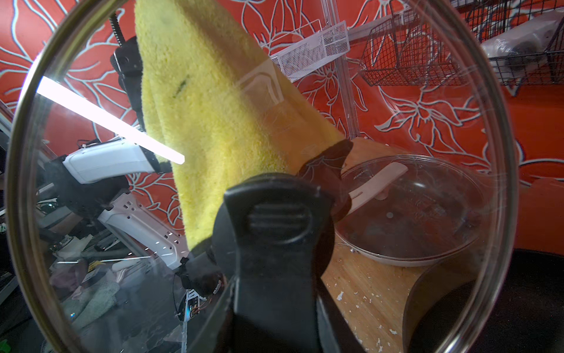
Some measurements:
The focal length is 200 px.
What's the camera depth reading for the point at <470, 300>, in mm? Maybe 102 millimetres.
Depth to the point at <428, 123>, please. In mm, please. 613 millimetres.
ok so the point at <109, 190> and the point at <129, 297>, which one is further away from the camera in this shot Probably the point at <129, 297>.
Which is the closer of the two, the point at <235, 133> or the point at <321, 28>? Should be the point at <235, 133>.
